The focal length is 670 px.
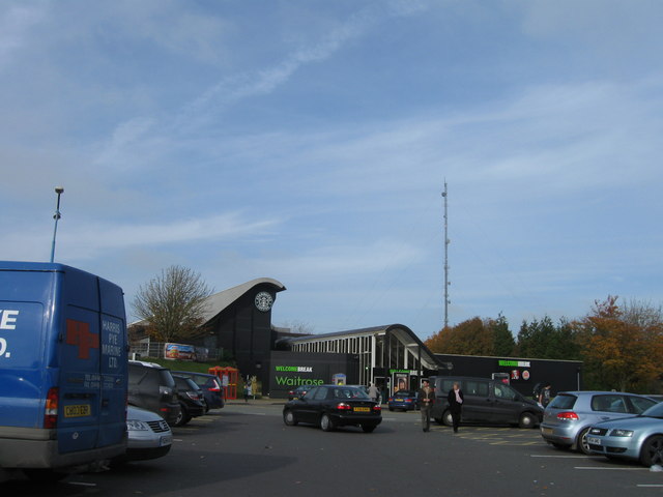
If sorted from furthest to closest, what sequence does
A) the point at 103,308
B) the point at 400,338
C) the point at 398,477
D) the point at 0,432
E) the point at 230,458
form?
the point at 400,338, the point at 230,458, the point at 398,477, the point at 103,308, the point at 0,432

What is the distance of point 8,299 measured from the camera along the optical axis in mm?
7602

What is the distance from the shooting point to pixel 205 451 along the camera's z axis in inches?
546

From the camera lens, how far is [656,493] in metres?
9.90

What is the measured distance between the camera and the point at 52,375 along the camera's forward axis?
24.2 feet

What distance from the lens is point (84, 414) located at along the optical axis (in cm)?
797

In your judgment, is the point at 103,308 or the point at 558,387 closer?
the point at 103,308

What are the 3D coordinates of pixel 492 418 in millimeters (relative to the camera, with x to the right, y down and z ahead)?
(5926, 6269, 24812)

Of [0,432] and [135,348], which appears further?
[135,348]

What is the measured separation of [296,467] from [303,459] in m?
1.31

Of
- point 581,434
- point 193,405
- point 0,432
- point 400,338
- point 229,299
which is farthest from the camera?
point 229,299

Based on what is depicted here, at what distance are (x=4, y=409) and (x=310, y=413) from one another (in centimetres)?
1480

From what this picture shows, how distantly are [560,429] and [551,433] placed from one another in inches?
15.5

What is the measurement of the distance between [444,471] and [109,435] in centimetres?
593

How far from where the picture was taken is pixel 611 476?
38.0 ft

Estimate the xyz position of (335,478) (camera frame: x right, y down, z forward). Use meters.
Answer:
(0.06, 3.60, 10.53)

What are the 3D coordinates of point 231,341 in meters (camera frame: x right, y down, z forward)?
(-10.23, 9.49, 69.00)

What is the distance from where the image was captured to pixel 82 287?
8.12 m

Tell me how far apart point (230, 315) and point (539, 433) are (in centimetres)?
4971

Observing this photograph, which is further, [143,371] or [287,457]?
[143,371]

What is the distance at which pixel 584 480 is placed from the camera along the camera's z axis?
10984 millimetres

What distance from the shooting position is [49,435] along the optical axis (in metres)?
7.27

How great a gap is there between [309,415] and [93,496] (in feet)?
43.5
